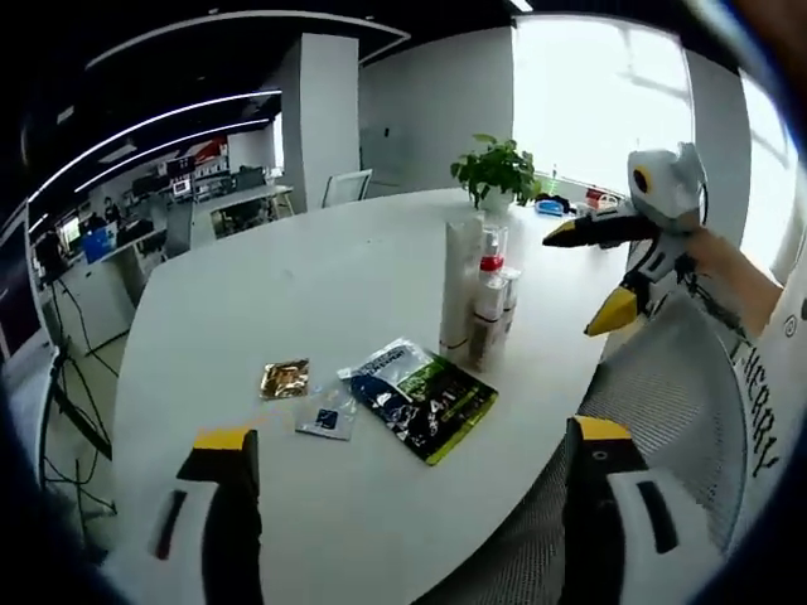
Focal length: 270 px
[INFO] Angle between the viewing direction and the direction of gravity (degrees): 58°
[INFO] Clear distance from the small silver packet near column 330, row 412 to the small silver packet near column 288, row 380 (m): 0.013 m
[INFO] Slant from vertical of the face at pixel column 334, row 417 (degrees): 87°
